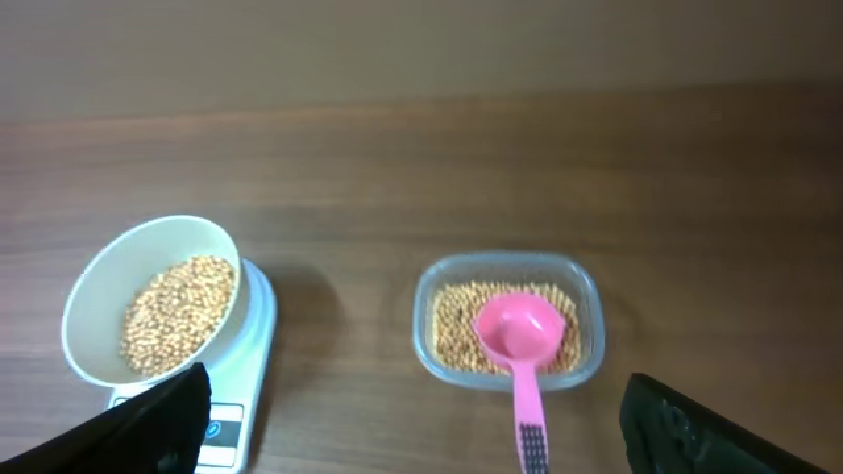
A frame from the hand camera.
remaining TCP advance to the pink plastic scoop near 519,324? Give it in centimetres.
25.5cm or so.
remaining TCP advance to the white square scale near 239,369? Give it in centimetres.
25.8cm or so.
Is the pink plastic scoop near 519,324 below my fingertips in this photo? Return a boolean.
False.
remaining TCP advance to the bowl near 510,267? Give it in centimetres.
28.5cm or so.
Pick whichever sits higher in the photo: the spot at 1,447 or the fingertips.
In the photo, the fingertips appear higher than the spot at 1,447.
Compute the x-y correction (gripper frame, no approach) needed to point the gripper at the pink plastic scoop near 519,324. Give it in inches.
The gripper should go 3.7in right and 6.6in down.
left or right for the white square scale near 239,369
Pretty sure it's left.
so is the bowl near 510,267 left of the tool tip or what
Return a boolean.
false
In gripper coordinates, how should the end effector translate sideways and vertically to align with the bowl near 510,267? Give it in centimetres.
Move 8.6cm right and 12.4cm down.
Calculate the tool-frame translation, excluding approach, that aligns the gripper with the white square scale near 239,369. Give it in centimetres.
Move the gripper 18.0cm left and 22.6cm down.
